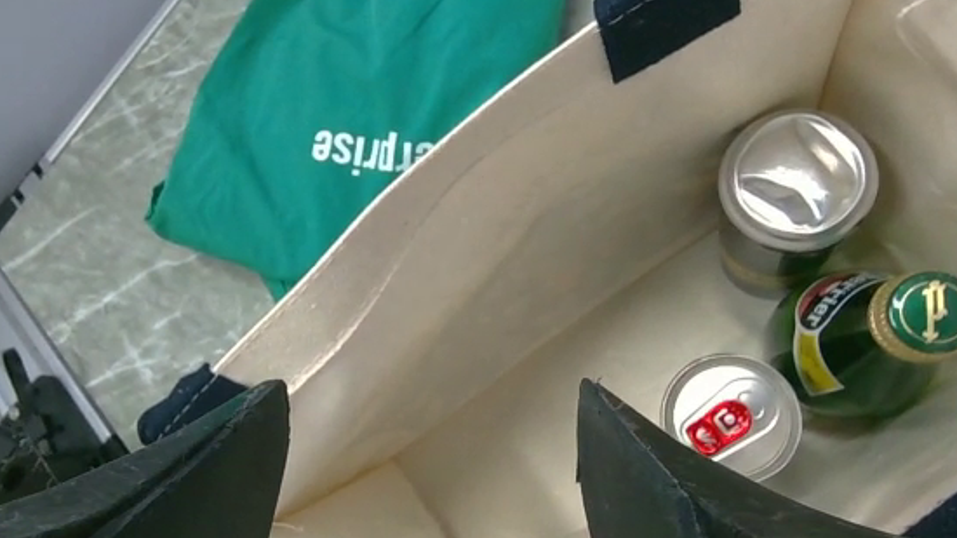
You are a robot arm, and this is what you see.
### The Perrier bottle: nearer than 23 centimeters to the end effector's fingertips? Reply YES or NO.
YES

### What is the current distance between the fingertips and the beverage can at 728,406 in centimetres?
About 16.5 centimeters

